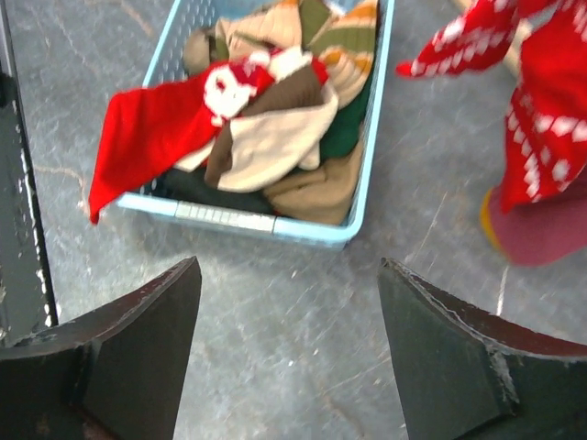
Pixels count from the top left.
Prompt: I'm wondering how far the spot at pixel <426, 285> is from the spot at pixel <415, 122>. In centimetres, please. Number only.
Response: 34.5

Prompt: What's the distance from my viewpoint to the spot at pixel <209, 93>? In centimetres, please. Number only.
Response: 33.7

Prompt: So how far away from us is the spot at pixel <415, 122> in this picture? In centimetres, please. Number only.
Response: 42.2

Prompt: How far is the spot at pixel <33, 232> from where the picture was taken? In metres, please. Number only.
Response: 0.404

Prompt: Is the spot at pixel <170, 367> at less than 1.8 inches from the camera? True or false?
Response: false

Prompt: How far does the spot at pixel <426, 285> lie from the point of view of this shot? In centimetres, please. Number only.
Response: 11.3

